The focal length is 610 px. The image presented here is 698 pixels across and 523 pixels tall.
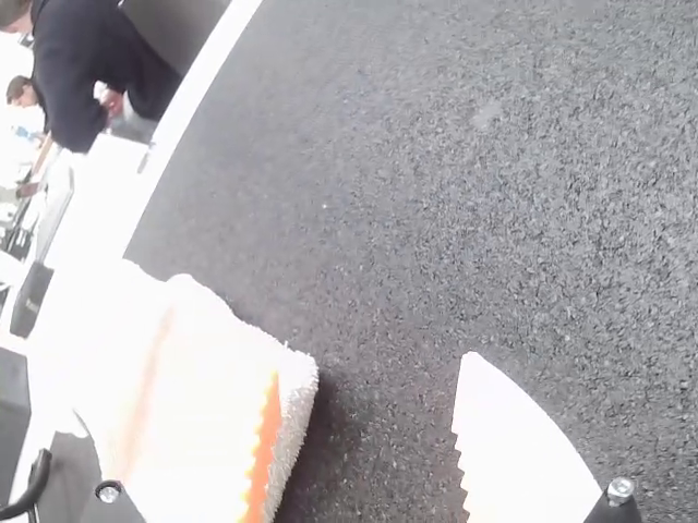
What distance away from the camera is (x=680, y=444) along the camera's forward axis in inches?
5.09

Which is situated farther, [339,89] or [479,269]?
[339,89]

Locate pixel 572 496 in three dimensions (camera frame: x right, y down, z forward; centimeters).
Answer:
(3.6, 3.8, 8.9)

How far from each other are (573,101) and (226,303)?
226mm

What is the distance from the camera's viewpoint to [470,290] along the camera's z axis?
209mm

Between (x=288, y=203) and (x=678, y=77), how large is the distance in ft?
0.738

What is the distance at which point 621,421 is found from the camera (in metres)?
0.146

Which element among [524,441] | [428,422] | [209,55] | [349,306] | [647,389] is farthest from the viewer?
[209,55]

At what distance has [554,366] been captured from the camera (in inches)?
6.71

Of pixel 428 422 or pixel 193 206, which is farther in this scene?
pixel 193 206

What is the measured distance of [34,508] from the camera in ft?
1.825

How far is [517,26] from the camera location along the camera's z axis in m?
0.240

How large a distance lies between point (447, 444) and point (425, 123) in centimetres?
14.5

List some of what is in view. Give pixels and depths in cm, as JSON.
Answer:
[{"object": "towel", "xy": [295, 420], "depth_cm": 23.0}]

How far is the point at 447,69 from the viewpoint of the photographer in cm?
26.8

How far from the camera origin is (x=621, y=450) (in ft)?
0.468

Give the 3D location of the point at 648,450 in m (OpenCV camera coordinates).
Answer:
(0.078, 0.047, 0.136)

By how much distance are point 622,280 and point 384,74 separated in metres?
0.193
